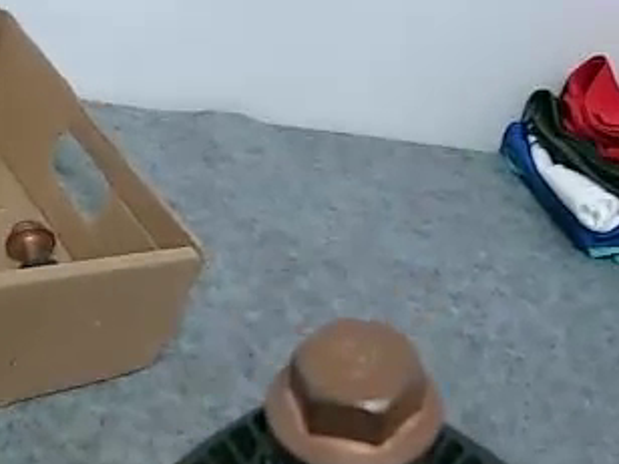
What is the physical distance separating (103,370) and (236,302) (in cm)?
9.7

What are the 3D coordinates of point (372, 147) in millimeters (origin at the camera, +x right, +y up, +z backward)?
(47, 62, -669)

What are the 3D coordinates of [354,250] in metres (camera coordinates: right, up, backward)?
(0.027, -0.011, -0.544)

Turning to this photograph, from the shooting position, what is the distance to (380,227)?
57.8 cm

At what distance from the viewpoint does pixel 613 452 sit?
0.488 meters

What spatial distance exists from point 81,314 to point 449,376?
0.708ft

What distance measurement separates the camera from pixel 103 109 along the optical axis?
55.9 centimetres

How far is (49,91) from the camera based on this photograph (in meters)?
0.437

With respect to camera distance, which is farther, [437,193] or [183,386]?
[437,193]

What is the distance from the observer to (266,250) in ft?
1.662

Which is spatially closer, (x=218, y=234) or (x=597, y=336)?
(x=218, y=234)

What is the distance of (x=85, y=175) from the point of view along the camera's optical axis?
1.529 ft

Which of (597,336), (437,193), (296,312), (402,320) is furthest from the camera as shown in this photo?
(437,193)

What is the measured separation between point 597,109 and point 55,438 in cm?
52.4

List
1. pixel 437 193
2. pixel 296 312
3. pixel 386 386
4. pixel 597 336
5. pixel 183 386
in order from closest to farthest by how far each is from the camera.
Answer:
pixel 386 386 < pixel 183 386 < pixel 296 312 < pixel 597 336 < pixel 437 193

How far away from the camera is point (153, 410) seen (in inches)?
15.04

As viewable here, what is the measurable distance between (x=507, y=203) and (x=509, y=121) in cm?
10.0

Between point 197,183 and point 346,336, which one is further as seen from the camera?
point 197,183

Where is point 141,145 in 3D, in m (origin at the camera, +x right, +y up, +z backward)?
(-0.097, 0.050, -0.543)

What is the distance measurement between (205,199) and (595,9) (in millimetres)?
380

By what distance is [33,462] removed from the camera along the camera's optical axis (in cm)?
34.0

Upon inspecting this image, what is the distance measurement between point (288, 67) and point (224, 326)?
0.237 metres

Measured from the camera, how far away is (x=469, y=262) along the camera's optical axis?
23.24 inches
